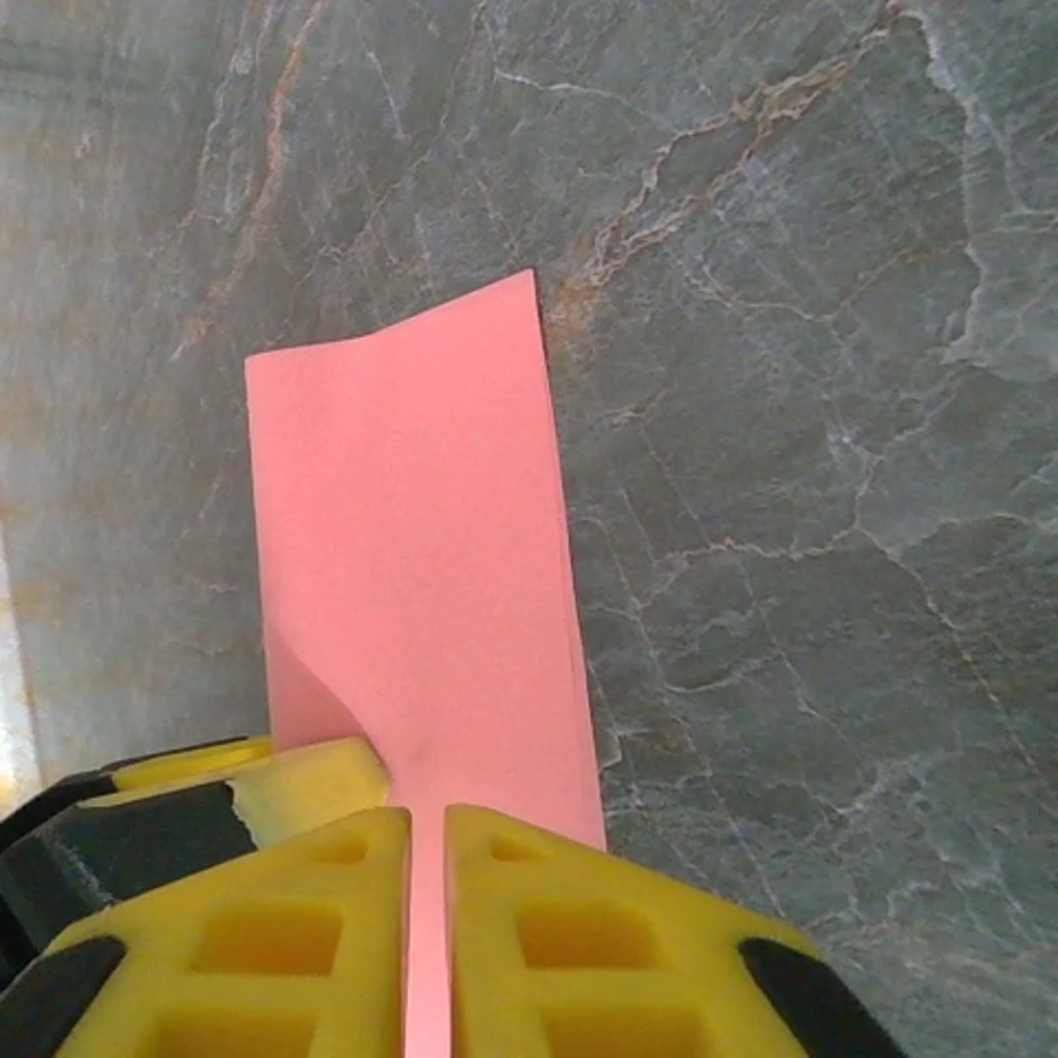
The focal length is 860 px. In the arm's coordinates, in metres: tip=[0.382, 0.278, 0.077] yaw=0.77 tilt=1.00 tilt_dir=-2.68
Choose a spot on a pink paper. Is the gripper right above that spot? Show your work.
Pink paper: pixel (406, 472)
Where the gripper would land: (755, 720)
Gap right in the image ≈ -0.087 m
Gap up in the image ≈ 0.027 m
Image right, in the arm's axes = (cos(yaw), sin(yaw)) = (cos(0.77), sin(0.77)) = (0.718, 0.696)
Image up, in the arm's axes = (-sin(yaw), cos(yaw)) = (-0.696, 0.718)
Move = gap right × image right + gap up × image up = -0.087 × (0.718, 0.696) + 0.027 × (-0.696, 0.718) = (-0.081, -0.041) m
Target = tip + move = (0.382, 0.278) + (-0.081, -0.041) = (0.301, 0.237) m
Distance to move = √((-0.081)² + (-0.041)²) = 0.091 m
Lined up (within 0.02 m)? 0.091 ≥ 0.02, so no
